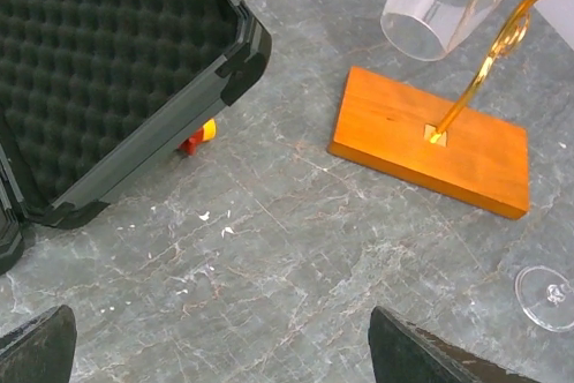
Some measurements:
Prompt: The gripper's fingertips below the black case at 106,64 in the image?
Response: yes

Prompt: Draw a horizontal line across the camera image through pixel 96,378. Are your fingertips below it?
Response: no

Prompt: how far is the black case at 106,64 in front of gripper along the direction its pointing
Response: ~264 millimetres

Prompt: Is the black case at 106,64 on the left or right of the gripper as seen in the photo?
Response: left

